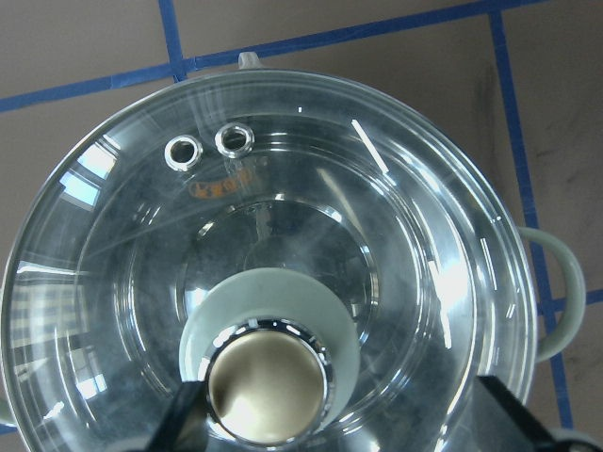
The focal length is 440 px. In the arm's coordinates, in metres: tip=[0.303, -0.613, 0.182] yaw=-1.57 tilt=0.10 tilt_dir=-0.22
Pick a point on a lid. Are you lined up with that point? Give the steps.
Lid: pixel (138, 183)
Where the gripper would land: (336, 386)
Offset right in the image ≈ -0.086 m
Offset up in the image ≈ 0.080 m
Image right, in the arm's axes = (cos(yaw), sin(yaw)) = (cos(-1.57), sin(-1.57)) = (0.001, -1.000)
Image up, in the arm's axes = (-sin(yaw), cos(yaw)) = (1.000, 0.001)
Move = offset right · image right + offset up · image up = -0.086 · (0.001, -1.000) + 0.080 · (1.000, 0.001) = (0.080, 0.086) m
Target = tip + move = (0.303, -0.613) + (0.080, 0.086) = (0.383, -0.527) m
Length of the move = √(0.080² + 0.086²) = 0.117 m
Lined up (within 0.02 m)? 0.117 ≥ 0.02, so no
